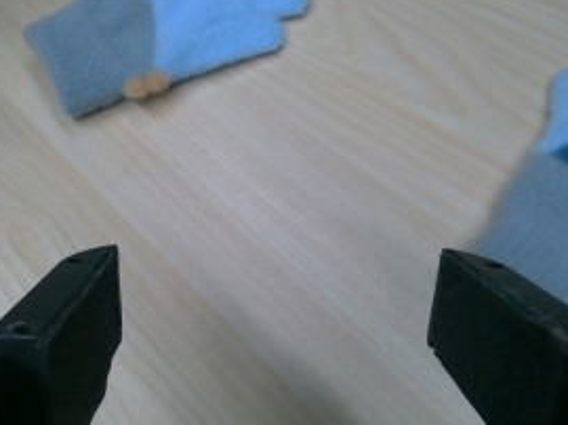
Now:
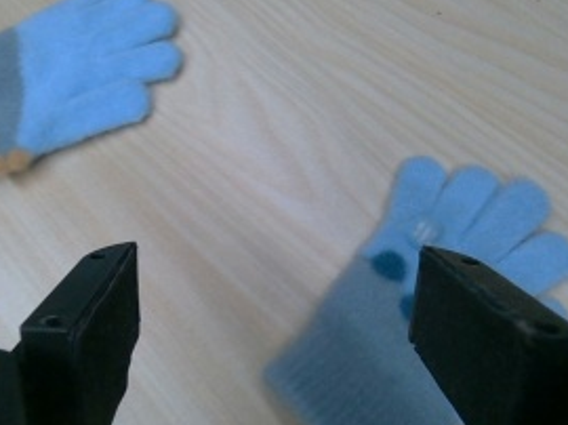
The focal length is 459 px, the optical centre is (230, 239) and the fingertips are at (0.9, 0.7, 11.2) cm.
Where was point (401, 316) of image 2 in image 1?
out of view
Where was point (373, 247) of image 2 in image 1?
[548, 144]
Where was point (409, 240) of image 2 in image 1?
out of view
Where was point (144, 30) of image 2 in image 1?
out of view
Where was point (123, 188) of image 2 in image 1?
[263, 110]
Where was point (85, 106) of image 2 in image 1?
[220, 35]
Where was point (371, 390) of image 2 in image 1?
out of view
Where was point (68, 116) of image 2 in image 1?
[203, 44]
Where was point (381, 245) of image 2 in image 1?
[559, 141]
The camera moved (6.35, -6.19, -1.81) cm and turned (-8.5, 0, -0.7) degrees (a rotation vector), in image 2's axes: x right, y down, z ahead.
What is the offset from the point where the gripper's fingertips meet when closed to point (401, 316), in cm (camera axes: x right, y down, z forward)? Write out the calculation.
Same point in image 1: out of view, so can't triangulate
Depth ~ 16.8 cm
Right of the camera = (x - centre x) * depth / focal length = (401 - 230) * 16.8 / 459 = 6.3 cm
Down from the camera = (y - centre y) * depth / focal length = (316 - 239) * 16.8 / 459 = 2.8 cm
From the fingertips = (right, down, depth) - fingertips = (6.3, 2.8, 16.8) - (0.9, 0.7, 11.2) = (5.4, 2.1, 5.6) cm
If I closed now, would that point be between the fingertips? no
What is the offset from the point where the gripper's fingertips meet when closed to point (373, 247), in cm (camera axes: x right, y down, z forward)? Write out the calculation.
Same point in image 1: (548, 144)
Lens distortion: small
Without the rotation = (548, 144) rotated by (8.5, 0, 0.7) degrees = (563, 74)
Disparity in x = 563 - 373 = 190 px
Pixels from centre = 563 - 230 = 333 px
Depth = (focal length * move right - pixels from centre * move ahead) / disparity = (459 * 6.35 - 333 * (-1.81)) / 190 = (2914.65 - (-602.73)) / 190 = 3517.38 / 190 = 18.5 cm
Right of the camera = (x - centre x) * depth / focal length = (373 - 230) * 18.5 / 459 = 5.8 cm
Down from the camera = (y - centre y) * depth / focal length = (247 - 239) * 18.5 / 459 = 0.3 cm
From the fingertips = (right, down, depth) - fingertips = (5.8, 0.3, 18.5) - (0.9, 0.7, 11.2) = (4.9, -0.4, 7.3) cm
If I closed now, would that point be between the fingertips? no
